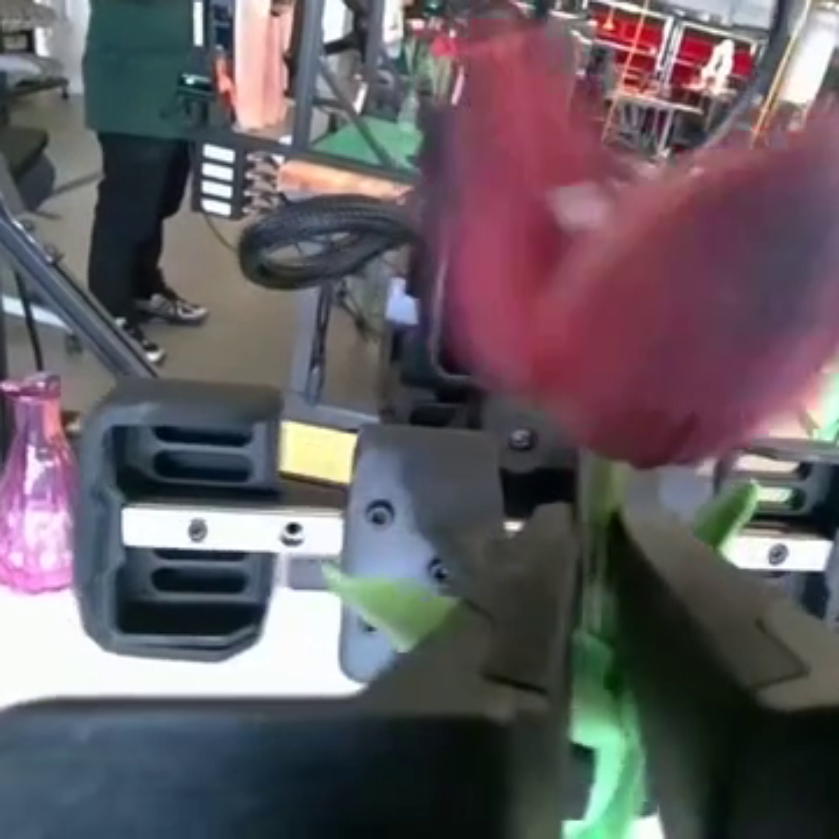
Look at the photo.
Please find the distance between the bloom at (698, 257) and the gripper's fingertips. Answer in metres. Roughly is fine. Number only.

0.04

